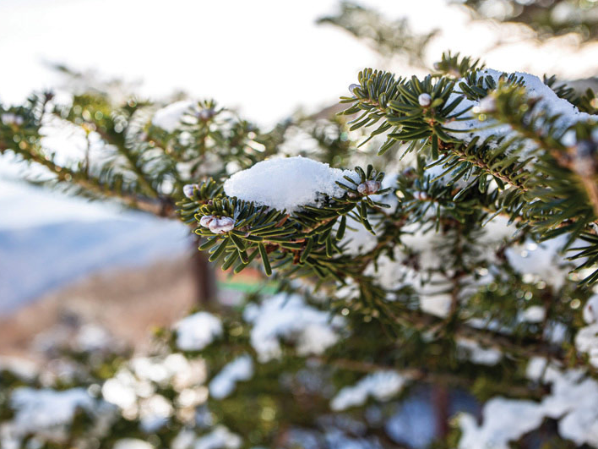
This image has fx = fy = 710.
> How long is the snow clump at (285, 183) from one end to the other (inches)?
Roughly 2.4 inches
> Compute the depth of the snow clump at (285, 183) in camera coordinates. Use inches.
Roughly 14.0 inches
